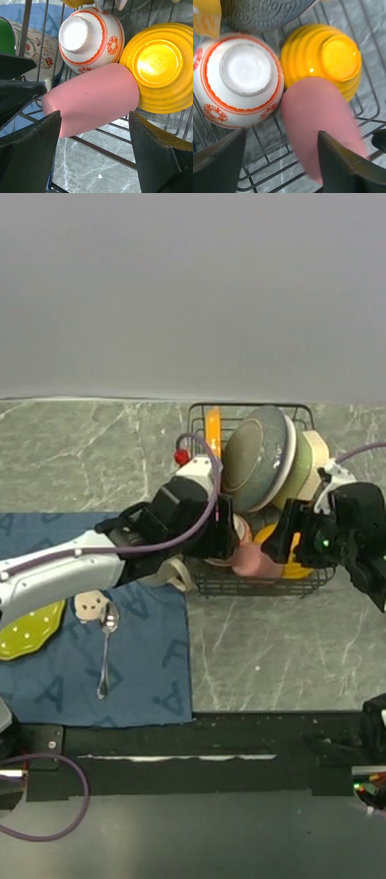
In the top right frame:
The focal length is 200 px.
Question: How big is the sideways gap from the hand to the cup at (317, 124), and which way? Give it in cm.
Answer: right: 3.1

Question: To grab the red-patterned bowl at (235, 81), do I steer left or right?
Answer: left

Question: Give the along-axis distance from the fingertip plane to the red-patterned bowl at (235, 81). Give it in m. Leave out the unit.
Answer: 0.056

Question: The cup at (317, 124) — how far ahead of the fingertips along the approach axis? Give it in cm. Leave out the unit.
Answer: 2.3

